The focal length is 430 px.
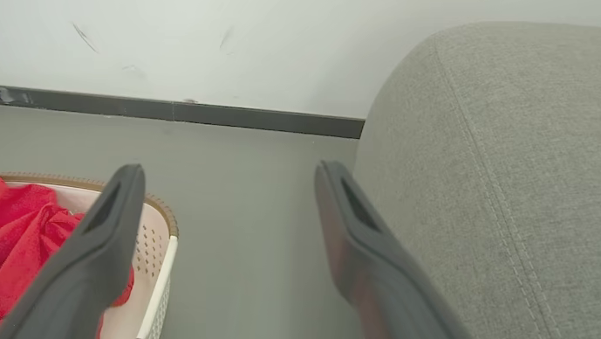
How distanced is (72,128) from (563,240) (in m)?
0.772

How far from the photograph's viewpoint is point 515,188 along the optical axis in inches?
11.41

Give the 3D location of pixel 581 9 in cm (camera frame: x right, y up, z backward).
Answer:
(38.7, 22.4, -67.4)

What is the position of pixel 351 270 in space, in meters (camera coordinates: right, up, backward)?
(0.009, -0.019, -0.086)

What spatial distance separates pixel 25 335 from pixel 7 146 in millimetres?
820

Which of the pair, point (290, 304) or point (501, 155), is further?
point (290, 304)

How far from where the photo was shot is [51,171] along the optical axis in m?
0.675

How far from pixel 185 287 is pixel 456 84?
40.4cm

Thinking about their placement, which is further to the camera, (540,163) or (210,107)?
(210,107)

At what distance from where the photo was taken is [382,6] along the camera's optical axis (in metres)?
0.667

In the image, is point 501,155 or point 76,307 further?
point 501,155

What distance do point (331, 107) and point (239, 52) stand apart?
0.633 feet

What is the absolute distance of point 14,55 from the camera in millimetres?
709

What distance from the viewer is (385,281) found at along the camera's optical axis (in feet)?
0.256

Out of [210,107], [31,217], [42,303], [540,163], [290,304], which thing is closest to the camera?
[42,303]

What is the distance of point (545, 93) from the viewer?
0.346m

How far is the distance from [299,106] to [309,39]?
13.1 cm

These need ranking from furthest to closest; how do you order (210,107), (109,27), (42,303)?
1. (210,107)
2. (109,27)
3. (42,303)

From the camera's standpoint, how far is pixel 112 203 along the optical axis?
8.5 cm

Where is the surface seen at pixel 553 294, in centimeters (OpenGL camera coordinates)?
(12.2, -6.1, -23.9)

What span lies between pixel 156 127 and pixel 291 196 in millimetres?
300

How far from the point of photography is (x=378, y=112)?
50.4 centimetres

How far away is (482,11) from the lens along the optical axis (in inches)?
26.54
